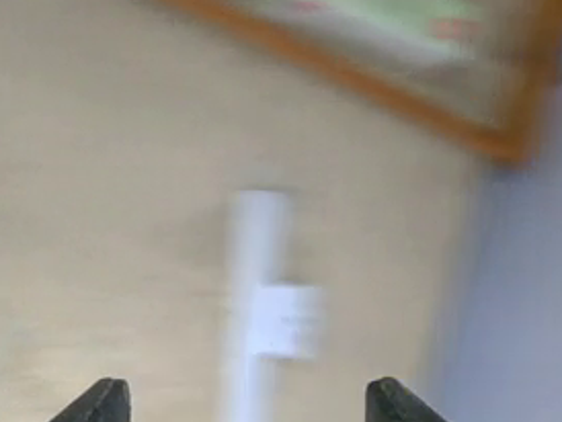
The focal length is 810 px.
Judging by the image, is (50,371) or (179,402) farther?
(179,402)

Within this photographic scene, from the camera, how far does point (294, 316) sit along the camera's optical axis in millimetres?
475

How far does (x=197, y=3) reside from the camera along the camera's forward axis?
1.520 ft

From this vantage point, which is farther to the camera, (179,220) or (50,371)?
(179,220)

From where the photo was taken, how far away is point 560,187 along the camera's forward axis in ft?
1.737

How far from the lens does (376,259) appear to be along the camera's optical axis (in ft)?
1.709

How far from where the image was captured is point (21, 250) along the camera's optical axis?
1.395 ft

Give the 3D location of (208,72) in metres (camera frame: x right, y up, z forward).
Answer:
(-0.043, 0.080, 0.483)

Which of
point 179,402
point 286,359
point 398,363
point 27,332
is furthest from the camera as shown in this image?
point 398,363

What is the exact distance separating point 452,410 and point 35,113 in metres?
0.324

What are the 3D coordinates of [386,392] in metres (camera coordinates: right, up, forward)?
(0.018, -0.031, 0.136)

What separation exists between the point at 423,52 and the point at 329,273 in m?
0.143

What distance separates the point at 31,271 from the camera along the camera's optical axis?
1.398ft

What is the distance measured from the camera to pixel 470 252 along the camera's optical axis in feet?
1.843

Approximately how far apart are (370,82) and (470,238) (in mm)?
131

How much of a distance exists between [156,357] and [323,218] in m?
0.136

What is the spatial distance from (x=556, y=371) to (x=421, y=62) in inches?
7.94

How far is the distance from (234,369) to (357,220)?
0.413ft

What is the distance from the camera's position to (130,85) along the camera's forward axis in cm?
46.2

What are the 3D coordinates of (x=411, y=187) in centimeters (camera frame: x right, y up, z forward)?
(8.5, 1.4, 53.8)

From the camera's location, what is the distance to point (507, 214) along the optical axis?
1.850ft

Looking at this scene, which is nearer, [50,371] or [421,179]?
[50,371]

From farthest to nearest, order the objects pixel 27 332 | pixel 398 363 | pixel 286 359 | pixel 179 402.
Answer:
pixel 398 363, pixel 286 359, pixel 179 402, pixel 27 332
